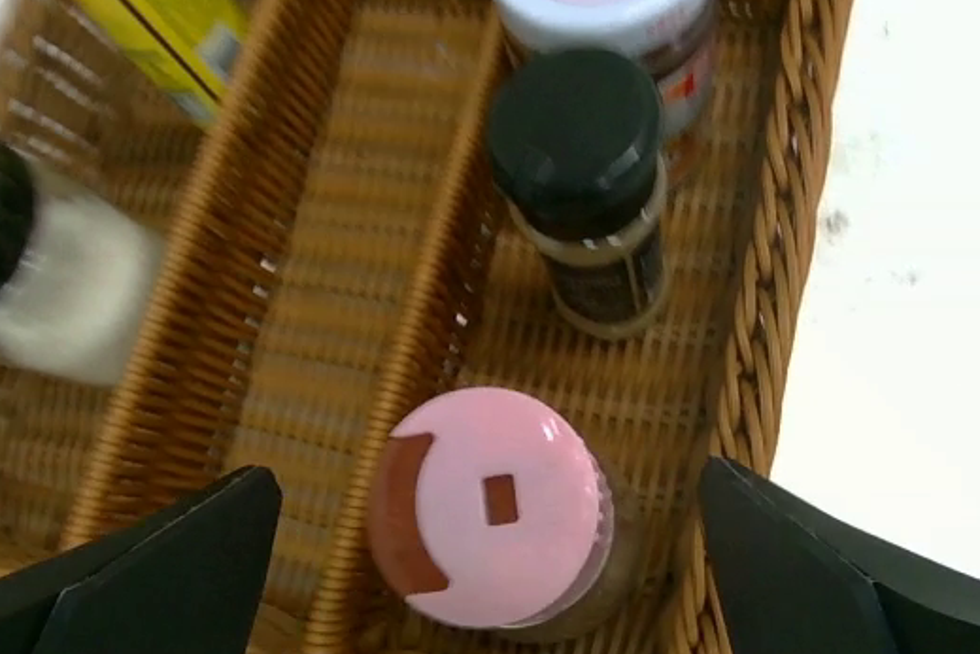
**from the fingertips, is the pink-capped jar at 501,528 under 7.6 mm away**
no

